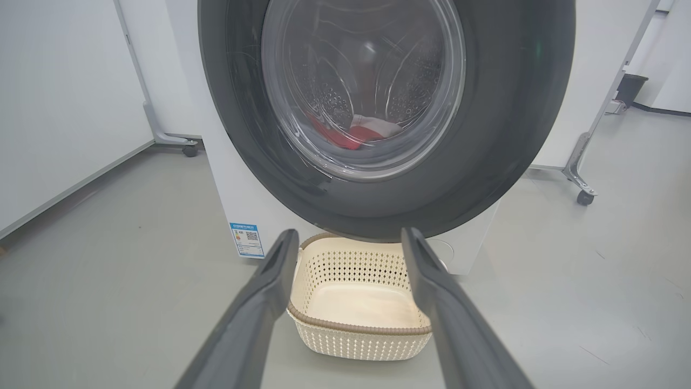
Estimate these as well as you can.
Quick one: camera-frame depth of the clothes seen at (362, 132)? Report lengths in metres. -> 0.541 m.
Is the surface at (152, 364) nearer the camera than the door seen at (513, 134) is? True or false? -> False.
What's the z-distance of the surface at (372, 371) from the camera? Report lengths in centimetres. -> 48.7 cm.
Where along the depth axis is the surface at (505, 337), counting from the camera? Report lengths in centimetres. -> 54.1 cm.
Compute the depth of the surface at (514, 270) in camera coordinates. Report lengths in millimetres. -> 705 mm.
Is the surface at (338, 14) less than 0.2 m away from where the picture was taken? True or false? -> False.
